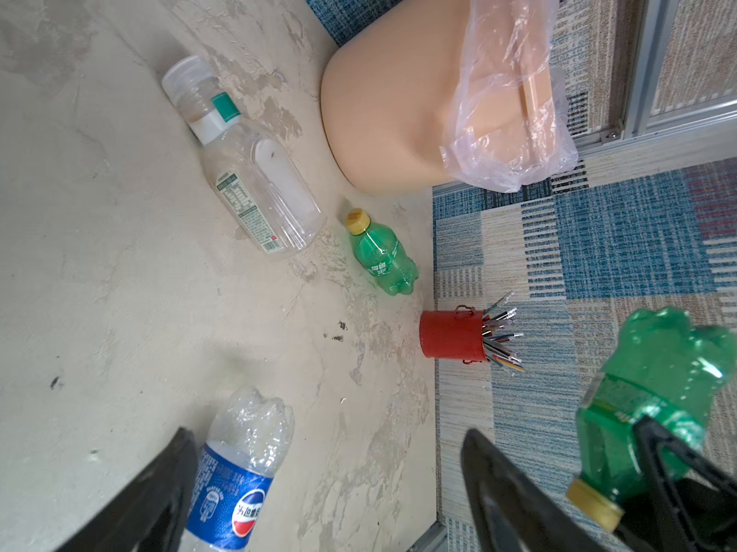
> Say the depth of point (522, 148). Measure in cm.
32.0 cm
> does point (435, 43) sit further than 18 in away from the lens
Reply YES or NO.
NO
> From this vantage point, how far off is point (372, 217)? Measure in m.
0.513 m
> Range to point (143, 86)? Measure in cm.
21.2 cm
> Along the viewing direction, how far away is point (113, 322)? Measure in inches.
7.3 in
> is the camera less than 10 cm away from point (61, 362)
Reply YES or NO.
NO
